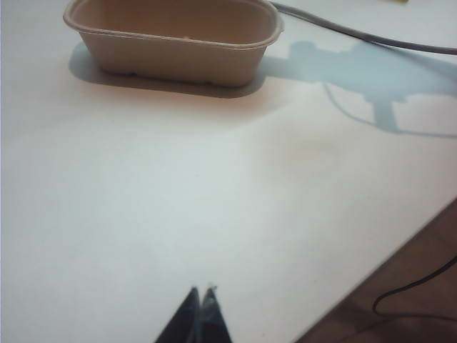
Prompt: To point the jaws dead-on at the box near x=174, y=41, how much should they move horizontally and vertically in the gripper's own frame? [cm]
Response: 4.1 centimetres left and 4.5 centimetres up.

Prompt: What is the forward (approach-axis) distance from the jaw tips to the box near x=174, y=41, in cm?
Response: 21.5 centimetres.

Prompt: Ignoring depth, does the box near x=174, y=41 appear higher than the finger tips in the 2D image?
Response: Yes.

